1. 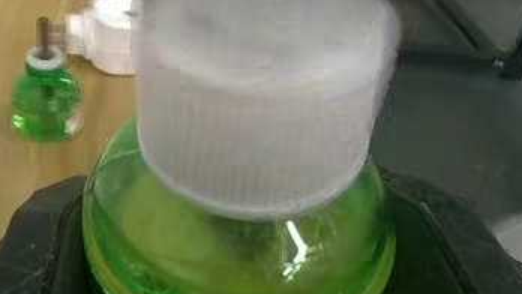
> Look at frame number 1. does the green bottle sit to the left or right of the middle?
Left.
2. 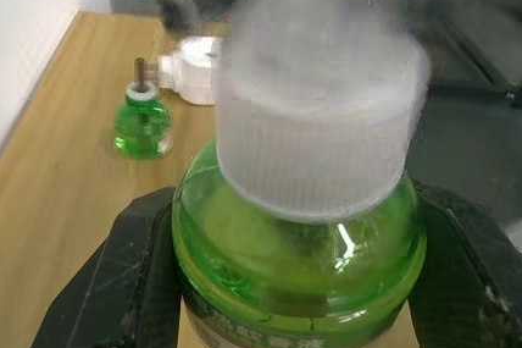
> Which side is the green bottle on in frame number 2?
Left.
